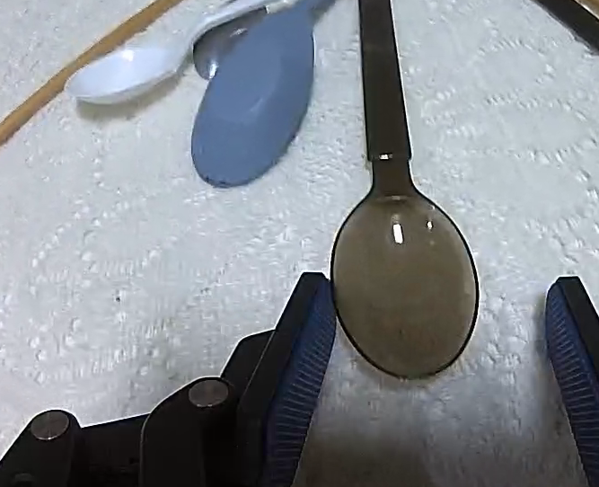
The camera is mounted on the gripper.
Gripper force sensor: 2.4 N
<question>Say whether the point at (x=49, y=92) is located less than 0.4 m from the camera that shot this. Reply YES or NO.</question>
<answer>YES</answer>
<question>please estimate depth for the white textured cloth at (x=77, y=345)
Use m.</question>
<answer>approx. 0.141 m</answer>
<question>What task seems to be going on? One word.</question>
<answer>Grasping</answer>
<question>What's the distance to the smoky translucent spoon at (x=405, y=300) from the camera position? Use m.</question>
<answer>approx. 0.124 m</answer>
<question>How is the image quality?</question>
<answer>The image is fairly clear but a little soft and grainy.</answer>
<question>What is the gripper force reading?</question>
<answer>2.4 N</answer>
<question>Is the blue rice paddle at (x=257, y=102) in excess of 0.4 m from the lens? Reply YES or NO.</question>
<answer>NO</answer>
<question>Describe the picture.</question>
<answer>An open gripper is around the bowl of a brown see-through spoon on a white textured surface, with other utensils nearby.</answer>
